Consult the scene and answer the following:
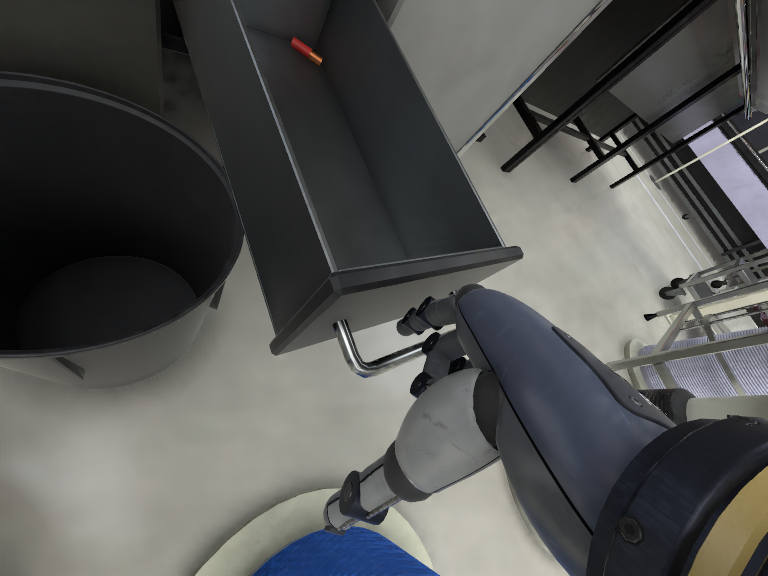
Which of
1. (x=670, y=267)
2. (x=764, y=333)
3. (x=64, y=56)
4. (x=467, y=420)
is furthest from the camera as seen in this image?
(x=670, y=267)

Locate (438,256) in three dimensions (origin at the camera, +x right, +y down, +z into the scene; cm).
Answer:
(3.6, -2.1, 19.6)

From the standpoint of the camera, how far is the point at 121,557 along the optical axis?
0.338 metres

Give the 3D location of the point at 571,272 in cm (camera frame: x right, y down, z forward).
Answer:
(82.7, -6.8, 131.9)

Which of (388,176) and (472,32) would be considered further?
(472,32)

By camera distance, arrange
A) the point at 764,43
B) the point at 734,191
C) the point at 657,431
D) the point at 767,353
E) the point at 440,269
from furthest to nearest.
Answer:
the point at 734,191 → the point at 764,43 → the point at 767,353 → the point at 440,269 → the point at 657,431

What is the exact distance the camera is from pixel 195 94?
0.649 m

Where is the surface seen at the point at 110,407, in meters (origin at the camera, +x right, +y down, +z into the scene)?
(-0.350, 0.153, 0.383)

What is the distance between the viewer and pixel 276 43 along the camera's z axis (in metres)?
0.374

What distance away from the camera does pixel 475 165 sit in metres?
1.247

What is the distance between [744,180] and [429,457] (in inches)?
213.97

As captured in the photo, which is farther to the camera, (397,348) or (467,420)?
(397,348)

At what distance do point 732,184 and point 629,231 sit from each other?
2.776 m

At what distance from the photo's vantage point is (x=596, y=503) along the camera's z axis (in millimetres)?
57

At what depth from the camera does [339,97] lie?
0.386 meters

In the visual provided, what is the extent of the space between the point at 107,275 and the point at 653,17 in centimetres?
229.4

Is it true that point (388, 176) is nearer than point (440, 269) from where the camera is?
No

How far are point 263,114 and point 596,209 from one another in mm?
2311

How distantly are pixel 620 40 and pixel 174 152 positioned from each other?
208.3 cm

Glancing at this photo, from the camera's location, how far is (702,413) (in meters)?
0.522

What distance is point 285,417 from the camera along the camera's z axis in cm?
48.5

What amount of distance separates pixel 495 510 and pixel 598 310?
1.048 meters

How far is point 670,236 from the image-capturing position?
2922 millimetres
